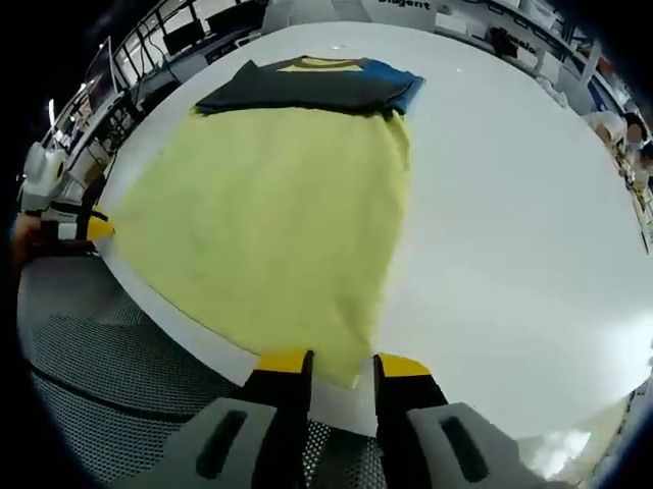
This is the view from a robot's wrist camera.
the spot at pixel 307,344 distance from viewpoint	0.12 m
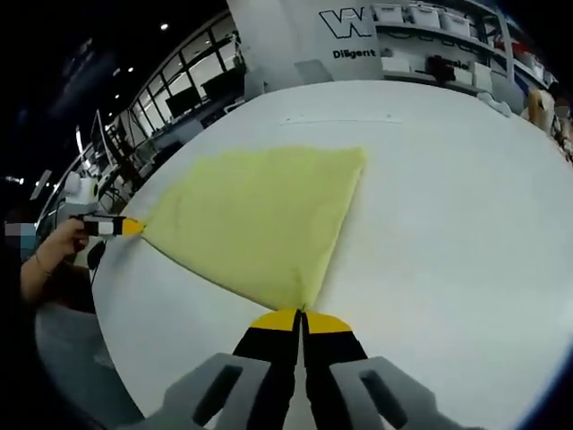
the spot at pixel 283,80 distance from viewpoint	1.92 m
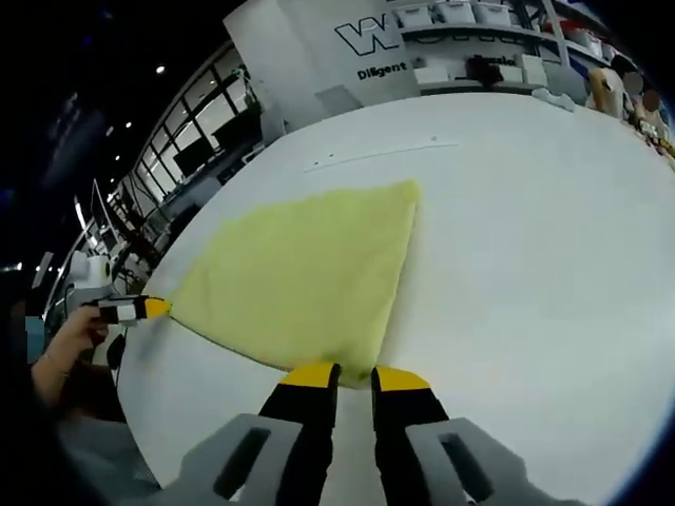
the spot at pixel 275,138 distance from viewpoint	1.73 m
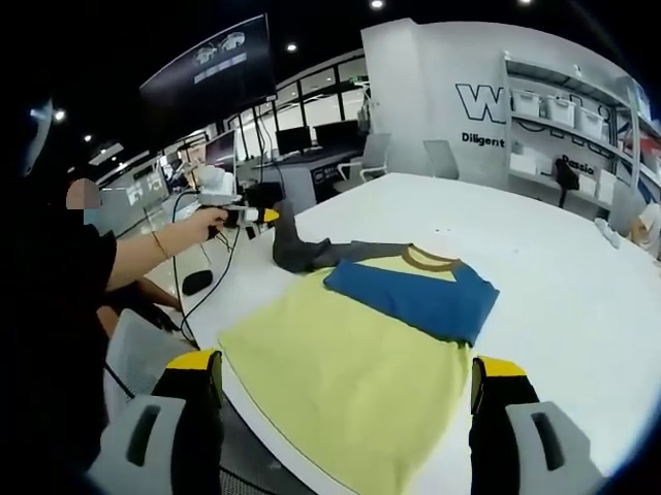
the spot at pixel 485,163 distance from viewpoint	1.96 m
